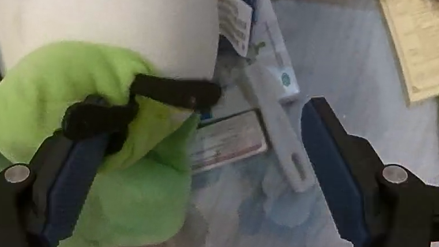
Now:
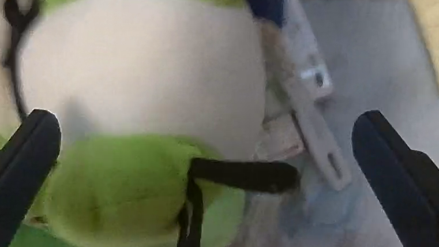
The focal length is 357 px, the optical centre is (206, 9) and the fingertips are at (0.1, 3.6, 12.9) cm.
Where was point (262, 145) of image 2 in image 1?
[225, 141]
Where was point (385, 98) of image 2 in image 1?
[350, 103]
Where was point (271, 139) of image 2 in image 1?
[235, 137]
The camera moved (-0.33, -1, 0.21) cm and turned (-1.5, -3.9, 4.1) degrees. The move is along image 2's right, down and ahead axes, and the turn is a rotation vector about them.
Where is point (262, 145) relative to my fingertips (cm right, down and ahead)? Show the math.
Match in image 1: (225, 141)
Lens distortion: too large to triangulate
Estimated depth ~ 21.6 cm
Right of the camera ~ 3.6 cm
Down from the camera ~ 8.7 cm
From the fingertips = (right, down, depth) - fingertips = (3.6, 8.7, 21.6) - (0.1, 3.6, 12.9) = (3.5, 5.1, 8.7) cm
Between the fingers? no
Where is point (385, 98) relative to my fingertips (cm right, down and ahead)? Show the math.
Match in image 1: (350, 103)
Lens distortion: too large to triangulate
Estimated depth ~ 21.5 cm
Right of the camera ~ 12.1 cm
Down from the camera ~ 6.1 cm
From the fingertips = (right, down, depth) - fingertips = (12.1, 6.1, 21.5) - (0.1, 3.6, 12.9) = (12.0, 2.5, 8.6) cm
Between the fingers? no
